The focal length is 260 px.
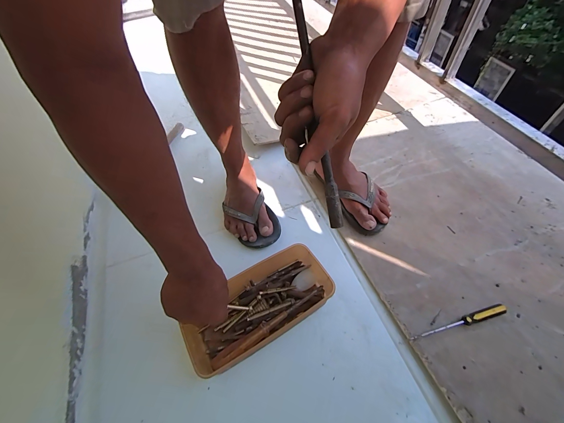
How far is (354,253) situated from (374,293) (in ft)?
0.288

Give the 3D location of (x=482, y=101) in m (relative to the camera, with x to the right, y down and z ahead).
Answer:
(0.492, -0.271, 0.636)

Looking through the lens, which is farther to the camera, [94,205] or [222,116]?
[94,205]

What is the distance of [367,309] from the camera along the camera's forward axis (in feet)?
1.599

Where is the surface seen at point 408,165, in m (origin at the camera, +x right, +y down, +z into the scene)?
(0.338, -0.123, 0.693)

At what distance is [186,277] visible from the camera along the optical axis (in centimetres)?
33.7

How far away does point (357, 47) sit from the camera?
238 mm

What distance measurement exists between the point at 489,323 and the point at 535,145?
0.384 m

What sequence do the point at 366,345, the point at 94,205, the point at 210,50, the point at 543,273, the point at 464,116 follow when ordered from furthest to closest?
1. the point at 464,116
2. the point at 94,205
3. the point at 543,273
4. the point at 366,345
5. the point at 210,50

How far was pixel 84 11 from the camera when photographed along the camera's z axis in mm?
186

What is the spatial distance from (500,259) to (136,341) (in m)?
0.735

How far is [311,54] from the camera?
26.5 centimetres

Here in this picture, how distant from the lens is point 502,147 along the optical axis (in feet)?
2.336

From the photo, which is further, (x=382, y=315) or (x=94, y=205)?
(x=94, y=205)

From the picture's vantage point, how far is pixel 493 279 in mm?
500

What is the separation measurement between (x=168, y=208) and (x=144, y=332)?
1.152 feet

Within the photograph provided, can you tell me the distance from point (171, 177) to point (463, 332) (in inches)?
20.60

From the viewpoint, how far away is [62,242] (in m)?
0.503

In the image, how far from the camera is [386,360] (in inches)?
17.40

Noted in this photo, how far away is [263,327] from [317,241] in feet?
0.721

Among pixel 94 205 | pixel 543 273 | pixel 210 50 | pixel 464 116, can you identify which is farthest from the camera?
pixel 464 116

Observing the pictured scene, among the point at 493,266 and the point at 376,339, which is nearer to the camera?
the point at 376,339

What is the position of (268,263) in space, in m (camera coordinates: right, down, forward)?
(-0.027, 0.103, 0.512)
